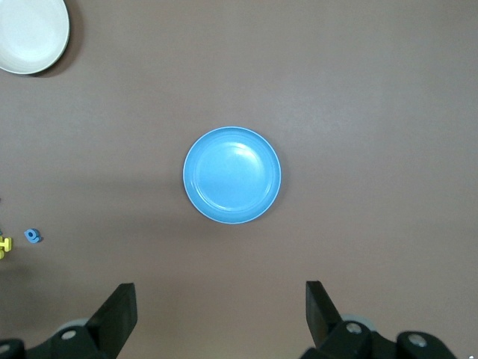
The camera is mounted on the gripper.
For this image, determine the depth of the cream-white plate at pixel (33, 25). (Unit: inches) 22.9 in
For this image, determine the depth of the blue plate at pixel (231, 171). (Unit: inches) 23.5 in
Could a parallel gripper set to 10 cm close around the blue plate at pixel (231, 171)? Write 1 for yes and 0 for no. 0
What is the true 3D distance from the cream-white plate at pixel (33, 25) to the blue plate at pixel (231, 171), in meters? 0.500 m
